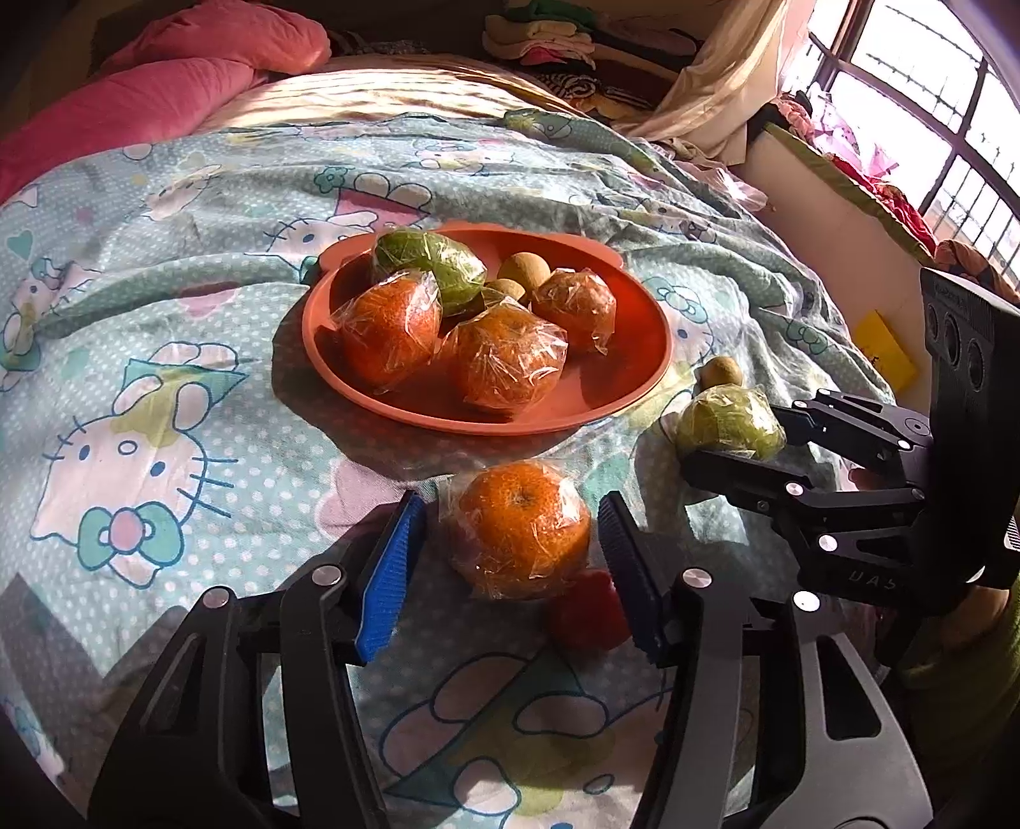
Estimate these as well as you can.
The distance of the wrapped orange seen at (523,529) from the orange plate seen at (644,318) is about 5 inches.
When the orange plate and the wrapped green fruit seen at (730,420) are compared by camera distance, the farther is the orange plate.
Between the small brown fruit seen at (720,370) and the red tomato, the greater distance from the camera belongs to the small brown fruit.
